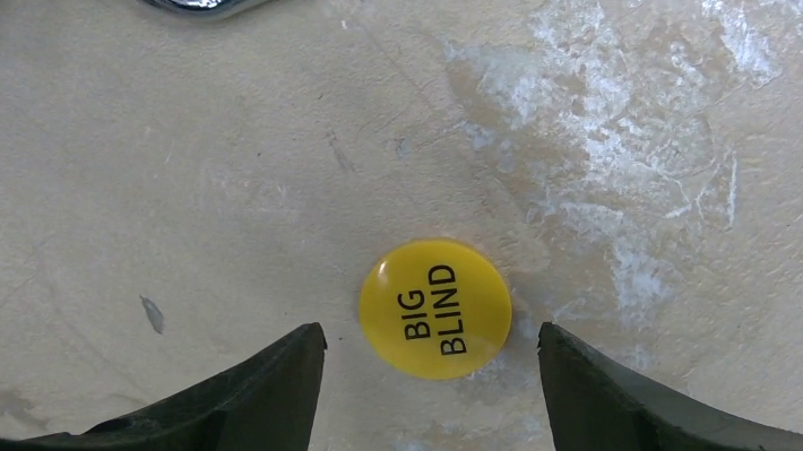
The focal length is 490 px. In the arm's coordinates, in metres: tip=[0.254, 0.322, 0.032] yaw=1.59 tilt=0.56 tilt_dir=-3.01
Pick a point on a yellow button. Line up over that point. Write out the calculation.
Yellow button: pixel (433, 302)
Where the gripper would land: (432, 340)
Offset right in the image: about 0.000 m
Offset up in the image: about 0.014 m
Image right, in the arm's axes = (cos(yaw), sin(yaw)) = (cos(1.59), sin(1.59)) = (-0.019, 1.000)
Image up, in the arm's axes = (-sin(yaw), cos(yaw)) = (-1.000, -0.019)
Move = offset right * image right + offset up * image up = 0.000 * (-0.019, 1.000) + 0.014 * (-1.000, -0.019) = (-0.014, 0.000) m
New position = tip + move = (0.254, 0.322) + (-0.014, 0.000) = (0.240, 0.322) m
Length of the move = sqrt((-0.014)^2 + 0.000^2) = 0.014 m
Lined up before moving (within 0.02 m)? 0.014 < 0.02, so yes
